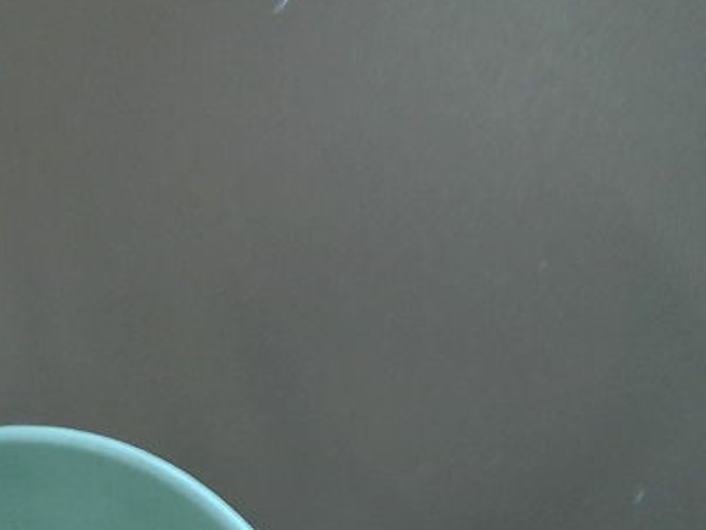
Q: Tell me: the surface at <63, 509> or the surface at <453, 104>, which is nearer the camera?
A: It's the surface at <63, 509>.
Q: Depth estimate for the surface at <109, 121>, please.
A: Roughly 10.3 inches from the viewpoint.
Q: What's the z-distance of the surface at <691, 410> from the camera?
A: Close to 7.8 inches.
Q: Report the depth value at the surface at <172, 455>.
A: Depth: 8.7 inches.
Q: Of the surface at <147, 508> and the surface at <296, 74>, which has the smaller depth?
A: It looks like the surface at <147, 508> is nearer.
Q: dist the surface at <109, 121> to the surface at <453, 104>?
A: About 4.4 inches.
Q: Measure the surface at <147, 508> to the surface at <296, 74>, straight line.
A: Around 5.5 inches.
